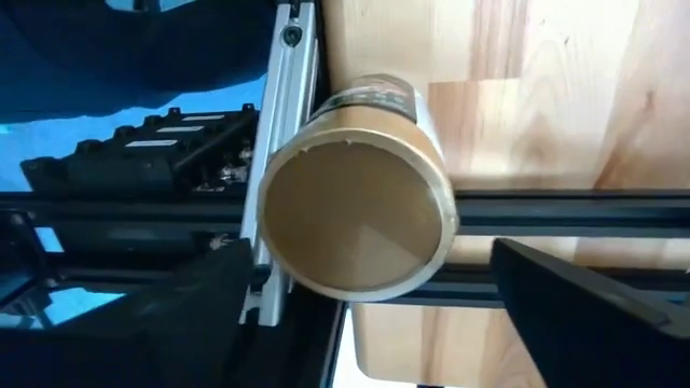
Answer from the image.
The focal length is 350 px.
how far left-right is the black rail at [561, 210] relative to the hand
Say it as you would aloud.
eleven centimetres to the right
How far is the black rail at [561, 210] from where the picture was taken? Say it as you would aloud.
nineteen centimetres
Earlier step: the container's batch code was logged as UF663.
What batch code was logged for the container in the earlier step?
UF663
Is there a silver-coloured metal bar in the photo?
Yes, there is.
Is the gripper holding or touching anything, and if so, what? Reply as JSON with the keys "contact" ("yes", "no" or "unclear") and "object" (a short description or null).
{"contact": "unclear", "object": null}
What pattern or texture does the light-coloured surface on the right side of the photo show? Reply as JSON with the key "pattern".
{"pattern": "wood grain"}
